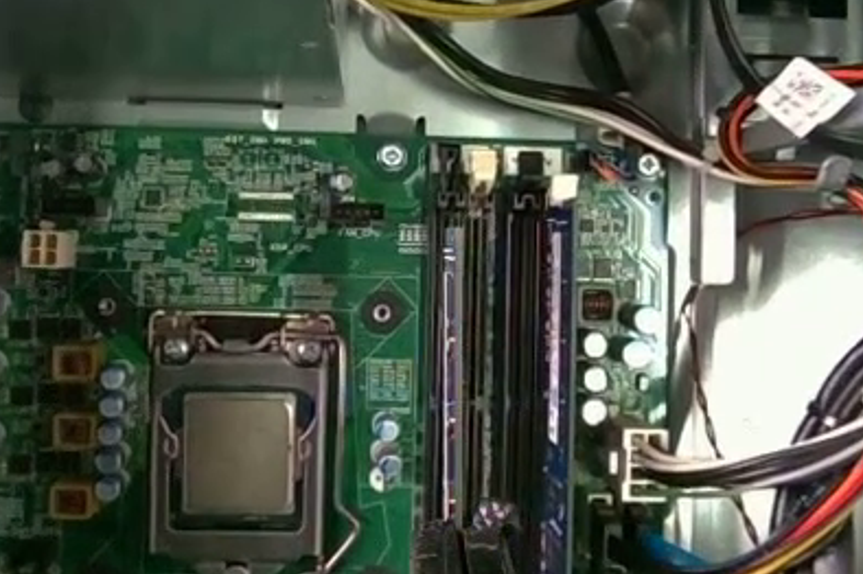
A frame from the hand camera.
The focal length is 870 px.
How wide does the CPU socket measure?
Close to 1.8 inches.
How long would the CPU socket be if I held it up to a ruler?
About 2.6 inches.
Compute the depth of the white tag located at 807,95 in camera coordinates.
Close to 6.9 inches.
